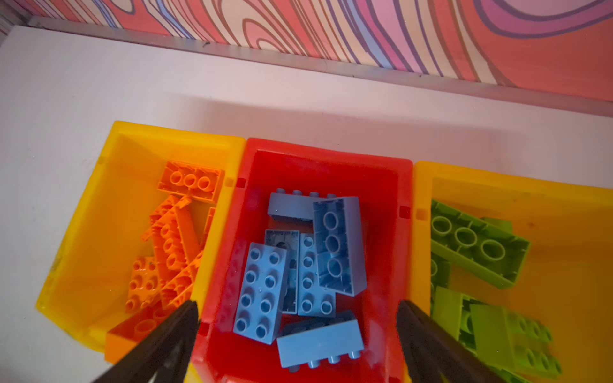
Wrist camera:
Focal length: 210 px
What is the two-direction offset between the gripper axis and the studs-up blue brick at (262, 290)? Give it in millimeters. 27 mm to the left, then 49 mm down
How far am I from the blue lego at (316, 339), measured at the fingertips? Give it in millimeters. About 82 mm
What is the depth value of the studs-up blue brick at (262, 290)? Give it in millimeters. About 165 mm
